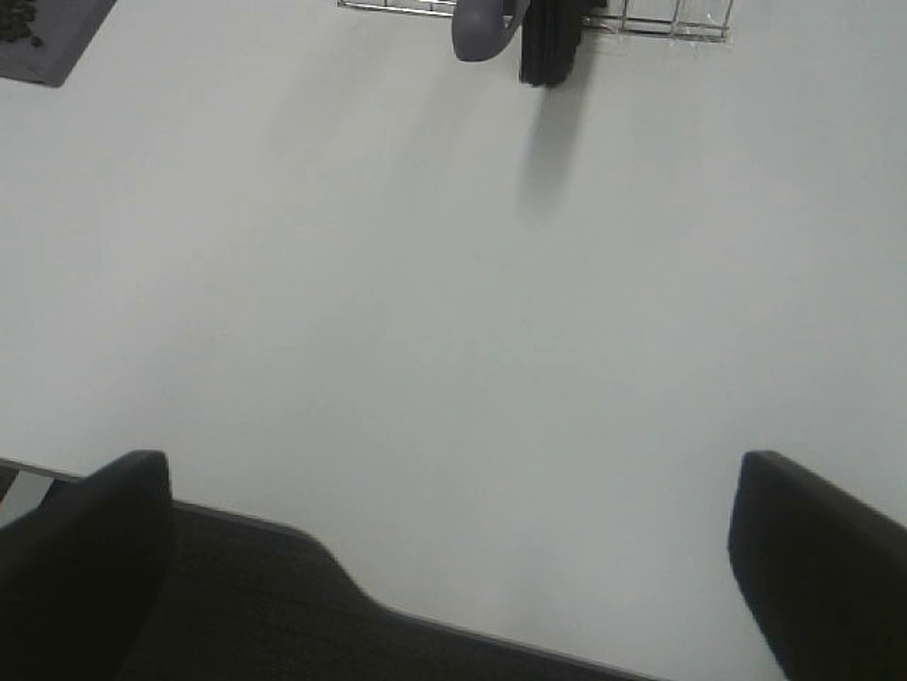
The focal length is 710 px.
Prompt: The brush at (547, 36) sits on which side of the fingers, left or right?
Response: Right, that's it.

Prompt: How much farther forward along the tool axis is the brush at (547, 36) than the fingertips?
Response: About 416mm along the axis.

